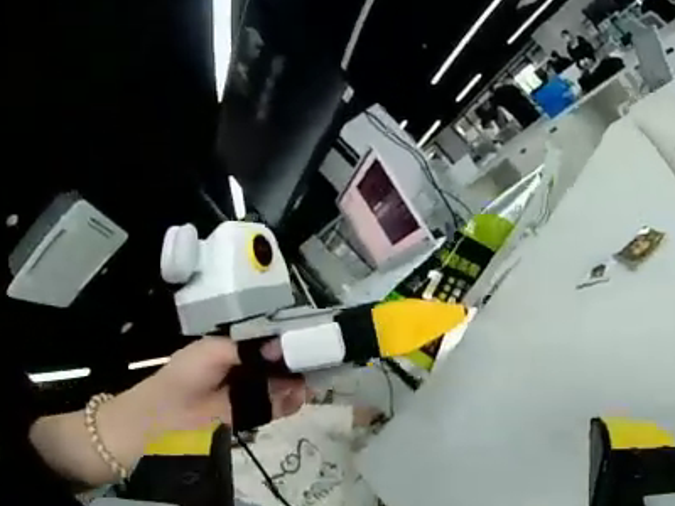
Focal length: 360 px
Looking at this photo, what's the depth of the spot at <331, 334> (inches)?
The camera is 7.3 in from the spot at <331, 334>.
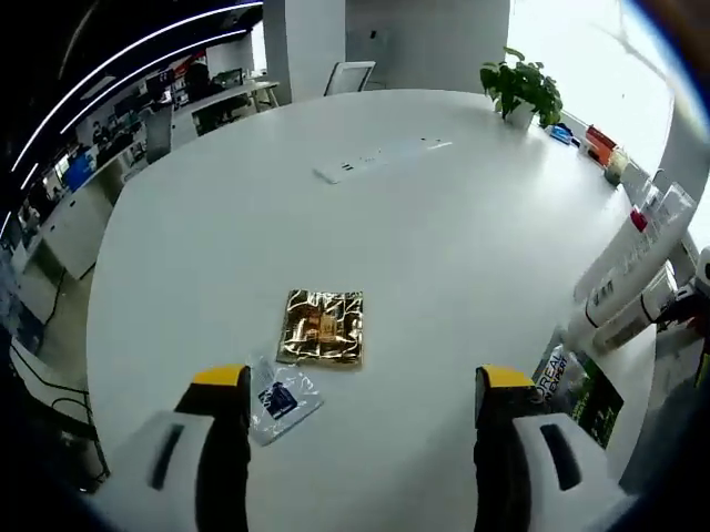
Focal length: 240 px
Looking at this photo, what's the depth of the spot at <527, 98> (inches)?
The camera is 20.1 in from the spot at <527, 98>.
